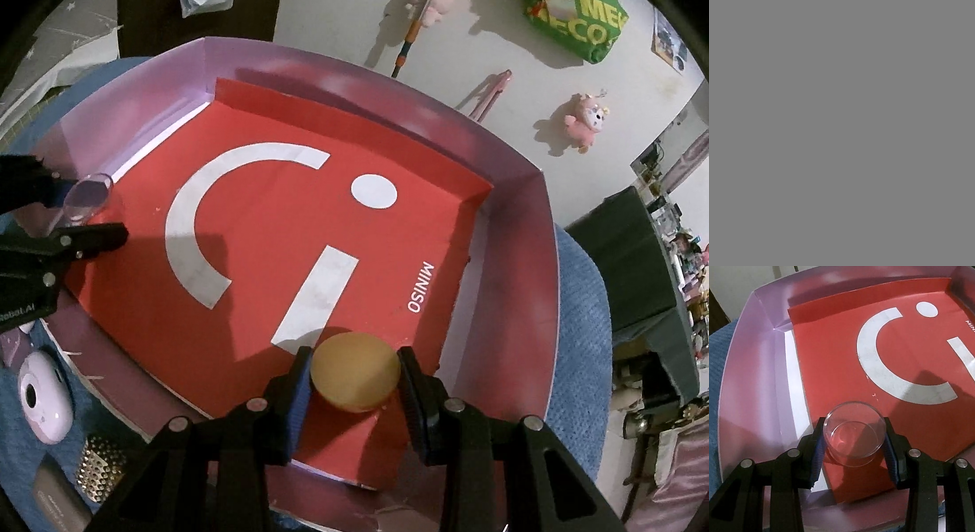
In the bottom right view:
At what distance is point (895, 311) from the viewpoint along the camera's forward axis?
6.98 inches

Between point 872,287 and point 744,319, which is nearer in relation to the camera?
point 744,319

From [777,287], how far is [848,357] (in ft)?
0.393

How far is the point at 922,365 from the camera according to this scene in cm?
14.6

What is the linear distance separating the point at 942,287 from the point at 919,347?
140 millimetres

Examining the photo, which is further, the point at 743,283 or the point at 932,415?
the point at 743,283

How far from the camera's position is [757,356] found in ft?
0.467

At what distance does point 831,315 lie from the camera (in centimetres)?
18.5

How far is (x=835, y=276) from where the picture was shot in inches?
5.90

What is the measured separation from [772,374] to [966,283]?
1.016 ft

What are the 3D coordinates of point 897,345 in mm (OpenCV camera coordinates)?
(59, -56, 158)

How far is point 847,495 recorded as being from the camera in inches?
4.33

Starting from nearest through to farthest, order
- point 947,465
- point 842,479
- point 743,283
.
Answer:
point 947,465 → point 842,479 → point 743,283

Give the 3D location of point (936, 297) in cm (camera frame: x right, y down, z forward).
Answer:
(14.0, -14.8, 17.6)

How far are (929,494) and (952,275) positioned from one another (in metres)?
0.293

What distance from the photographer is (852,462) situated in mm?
112

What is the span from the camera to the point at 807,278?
0.144m

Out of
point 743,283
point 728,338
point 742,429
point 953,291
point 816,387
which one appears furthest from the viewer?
point 743,283

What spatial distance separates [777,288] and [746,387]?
0.121 metres

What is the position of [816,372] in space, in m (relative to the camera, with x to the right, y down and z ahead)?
(-0.026, -0.026, 0.159)

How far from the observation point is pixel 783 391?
156mm

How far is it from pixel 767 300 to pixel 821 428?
163 mm

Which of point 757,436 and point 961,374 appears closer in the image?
point 757,436
